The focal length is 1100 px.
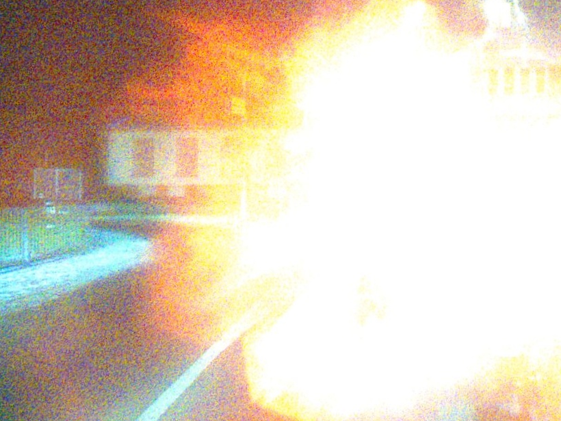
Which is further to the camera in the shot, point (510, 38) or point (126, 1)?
point (126, 1)

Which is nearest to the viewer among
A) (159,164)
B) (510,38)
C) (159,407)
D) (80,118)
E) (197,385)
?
(159,407)

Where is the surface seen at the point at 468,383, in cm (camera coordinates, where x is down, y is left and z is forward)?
(119, -135, 793)

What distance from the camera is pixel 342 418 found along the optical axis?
25.8 feet

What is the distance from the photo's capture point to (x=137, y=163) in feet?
186

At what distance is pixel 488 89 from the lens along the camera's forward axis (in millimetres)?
52473

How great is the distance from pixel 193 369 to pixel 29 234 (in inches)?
396

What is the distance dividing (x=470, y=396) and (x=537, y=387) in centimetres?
57

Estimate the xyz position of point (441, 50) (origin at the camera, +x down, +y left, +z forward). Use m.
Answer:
(-7.42, -7.82, 53.19)

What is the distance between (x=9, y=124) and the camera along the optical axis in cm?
7002

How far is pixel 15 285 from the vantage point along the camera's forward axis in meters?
15.6

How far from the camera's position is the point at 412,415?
769cm

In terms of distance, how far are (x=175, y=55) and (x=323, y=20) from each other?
2192 cm

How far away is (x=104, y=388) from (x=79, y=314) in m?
5.30

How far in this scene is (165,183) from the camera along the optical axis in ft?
184

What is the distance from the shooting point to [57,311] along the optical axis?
1371cm

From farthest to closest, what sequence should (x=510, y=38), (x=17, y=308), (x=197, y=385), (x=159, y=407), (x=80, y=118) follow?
(x=80, y=118) → (x=510, y=38) → (x=17, y=308) → (x=197, y=385) → (x=159, y=407)

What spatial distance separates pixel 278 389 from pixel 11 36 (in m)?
67.3

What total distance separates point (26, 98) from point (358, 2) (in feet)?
84.7

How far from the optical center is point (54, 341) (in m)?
11.1

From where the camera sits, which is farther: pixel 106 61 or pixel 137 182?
pixel 106 61

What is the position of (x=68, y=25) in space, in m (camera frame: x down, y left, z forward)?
(-11.40, 13.59, 73.39)

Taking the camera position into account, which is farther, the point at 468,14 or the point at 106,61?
the point at 106,61
